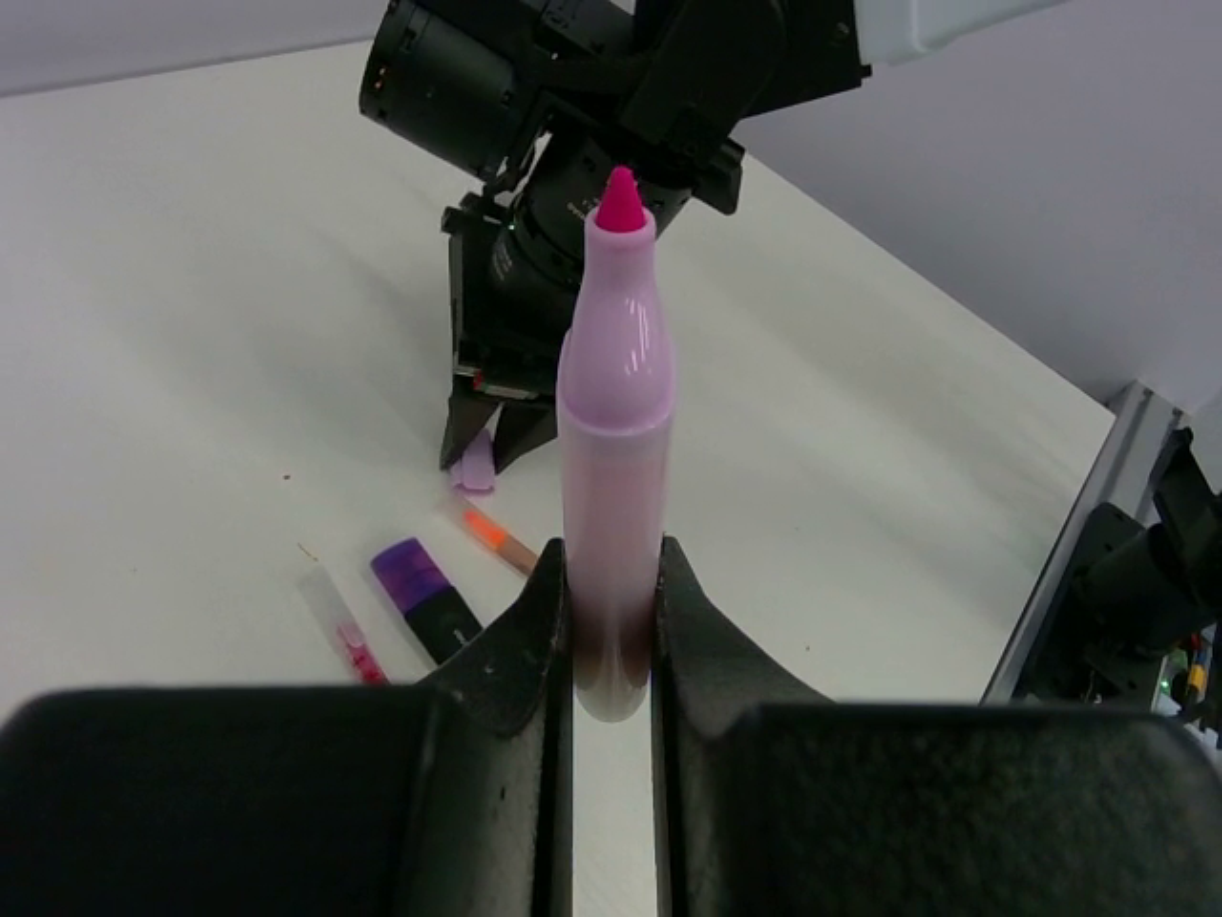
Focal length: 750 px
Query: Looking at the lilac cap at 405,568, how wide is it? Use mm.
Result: 24
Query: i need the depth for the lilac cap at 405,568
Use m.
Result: 0.352
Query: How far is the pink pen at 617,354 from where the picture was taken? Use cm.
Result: 8.4
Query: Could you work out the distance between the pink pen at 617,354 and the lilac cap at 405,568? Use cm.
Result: 29.4
